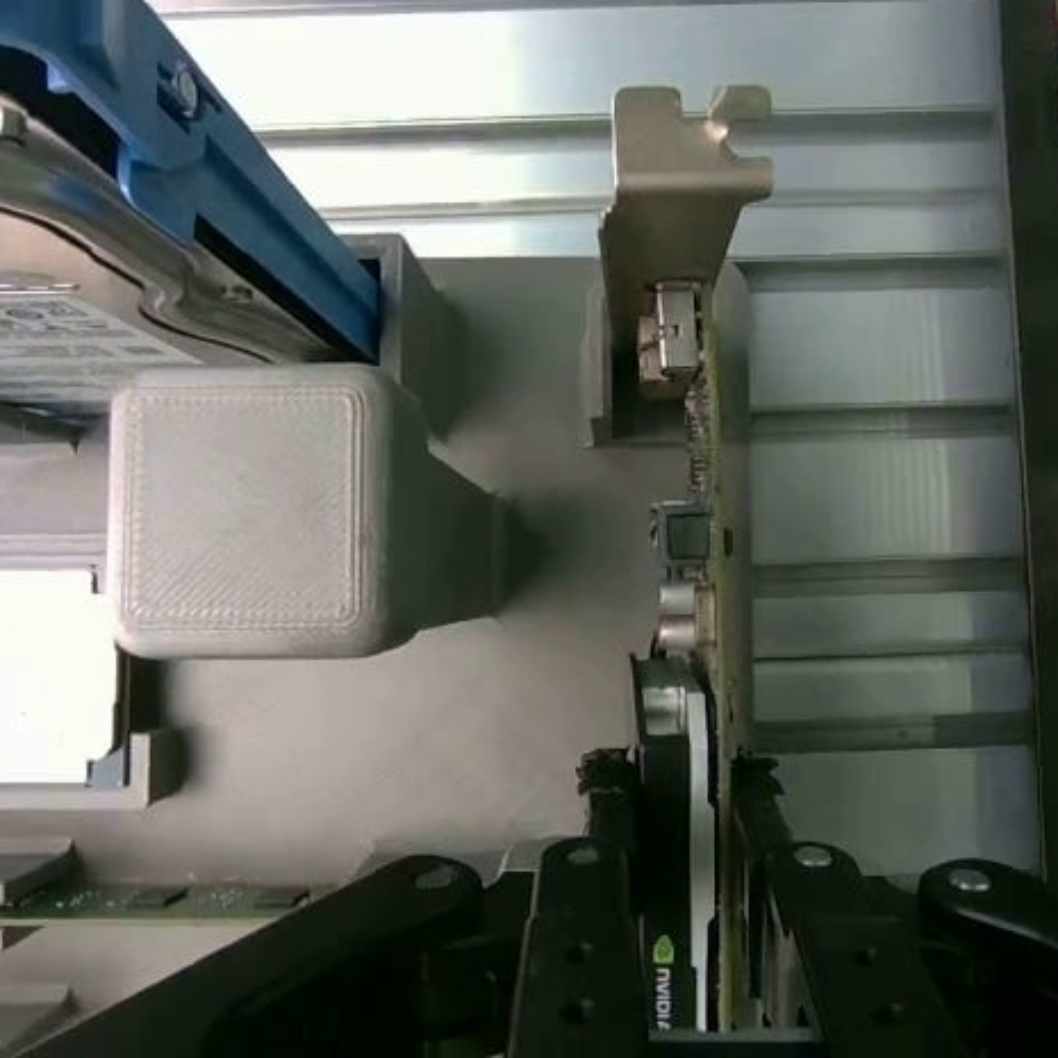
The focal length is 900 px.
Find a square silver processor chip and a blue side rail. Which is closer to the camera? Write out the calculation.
Square silver processor chip: at (26, 660), depth: about 20.5 cm
Blue side rail: at (192, 169), depth: about 10.9 cm
Depths: 10.9 < 20.5
Answer: blue side rail
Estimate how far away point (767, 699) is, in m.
0.229
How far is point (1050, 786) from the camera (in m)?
0.212
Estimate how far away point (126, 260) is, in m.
0.115
